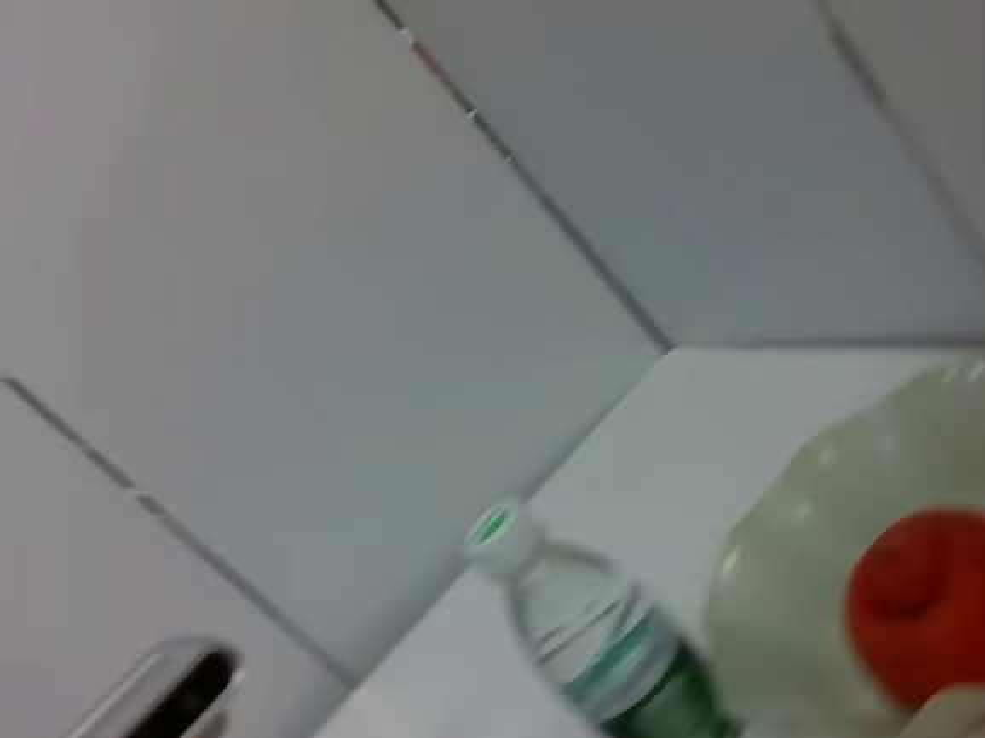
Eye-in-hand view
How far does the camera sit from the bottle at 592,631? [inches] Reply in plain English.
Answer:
Measured from the camera, the bottle at 592,631 is 17.3 inches away.
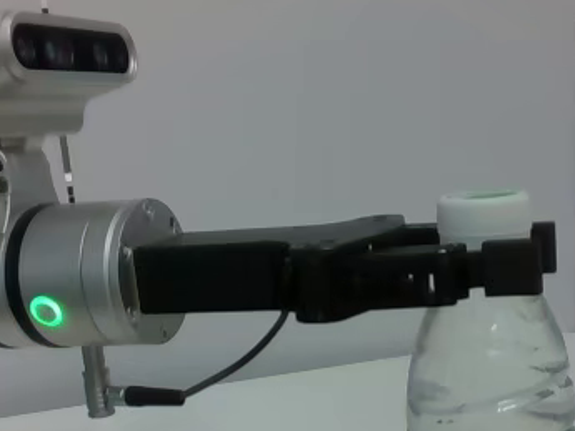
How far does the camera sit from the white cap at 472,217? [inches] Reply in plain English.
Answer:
Measured from the camera, the white cap at 472,217 is 12.9 inches away.
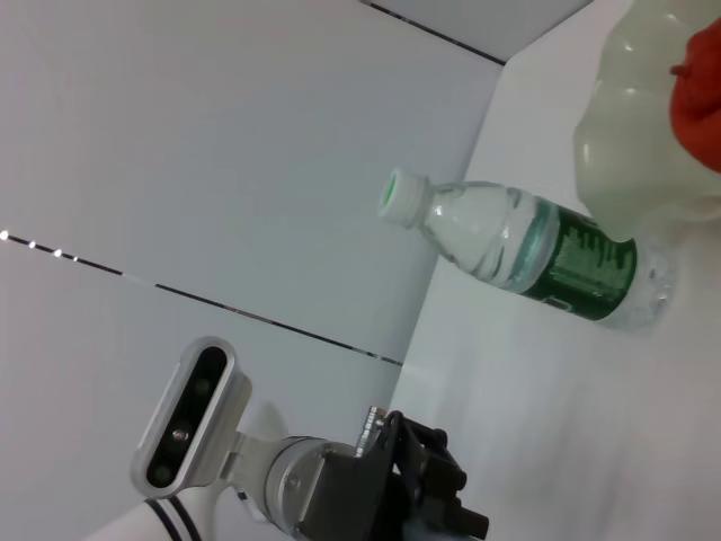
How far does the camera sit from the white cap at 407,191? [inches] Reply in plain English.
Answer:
Measured from the camera, the white cap at 407,191 is 15.0 inches away.
